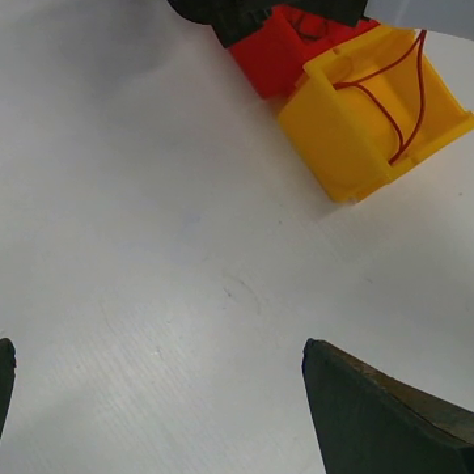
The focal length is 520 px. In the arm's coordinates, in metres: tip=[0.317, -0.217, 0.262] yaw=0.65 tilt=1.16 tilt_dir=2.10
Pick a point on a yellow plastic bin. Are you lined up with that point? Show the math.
Yellow plastic bin: pixel (338, 130)
Going straight down, the gripper lands at: (75, 397)
Offset right in the picture ≈ 0.197 m
Offset up in the picture ≈ 0.213 m
Picture right, in the arm's axes = (cos(yaw), sin(yaw)) = (cos(0.65), sin(0.65)) = (0.796, 0.605)
Picture up, in the arm's axes = (-sin(yaw), cos(yaw)) = (-0.605, 0.796)
Move = offset right · picture right + offset up · picture up = 0.197 · (0.796, 0.605) + 0.213 · (-0.605, 0.796) = (0.028, 0.289) m
Goal = tip + move = (0.317, -0.217) + (0.028, 0.289) = (0.345, 0.072) m
Length of the move = √(0.028² + 0.289²) = 0.290 m
Lined up (within 0.02 m)? 0.290 ≥ 0.02, so no
